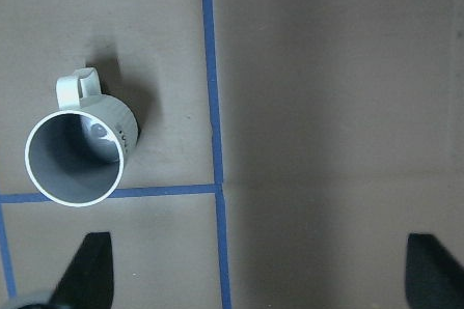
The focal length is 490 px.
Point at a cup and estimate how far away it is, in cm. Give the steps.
Location: (78, 148)
Edges: (53, 199), (106, 96)
Size in the image = sqrt((106 - 53)^2 + (199 - 96)^2) = 116 px
Actual size ≈ 10.9 cm
Depth = focal length * actual size / size in the image = 490 * 10.9 / 116 = 46.0 cm
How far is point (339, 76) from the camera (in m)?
0.480
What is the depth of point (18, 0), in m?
0.465
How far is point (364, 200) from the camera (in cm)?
50.9
